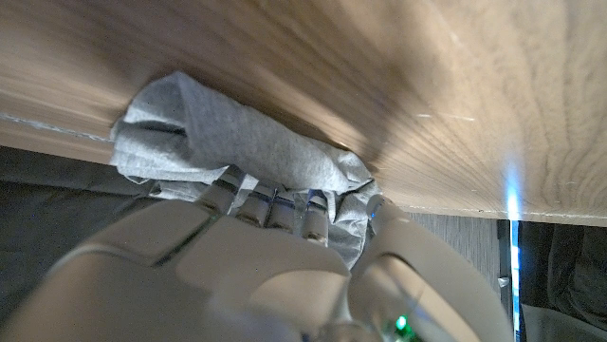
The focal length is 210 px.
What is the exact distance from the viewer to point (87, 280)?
49 mm

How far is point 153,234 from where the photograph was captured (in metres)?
0.061

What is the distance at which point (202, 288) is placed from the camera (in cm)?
5.4

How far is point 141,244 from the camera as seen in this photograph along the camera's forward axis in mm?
58

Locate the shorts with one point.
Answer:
(246, 142)
